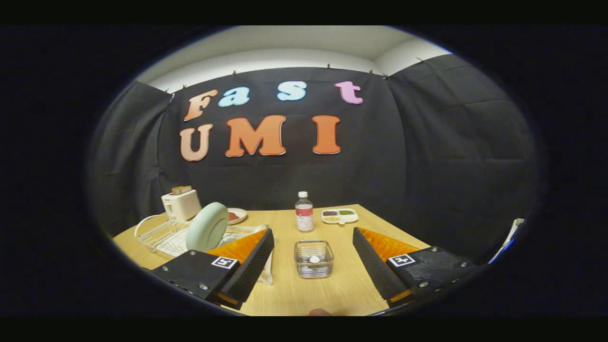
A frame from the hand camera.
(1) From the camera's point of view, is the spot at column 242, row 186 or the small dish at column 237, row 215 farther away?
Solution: spot at column 242, row 186
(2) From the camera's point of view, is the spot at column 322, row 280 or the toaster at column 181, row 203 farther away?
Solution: toaster at column 181, row 203
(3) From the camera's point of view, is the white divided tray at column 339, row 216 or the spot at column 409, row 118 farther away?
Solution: spot at column 409, row 118
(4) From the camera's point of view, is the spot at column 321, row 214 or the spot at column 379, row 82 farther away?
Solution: spot at column 379, row 82
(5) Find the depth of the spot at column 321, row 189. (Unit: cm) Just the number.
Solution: 82.3
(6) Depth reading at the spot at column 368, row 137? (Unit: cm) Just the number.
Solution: 82.6
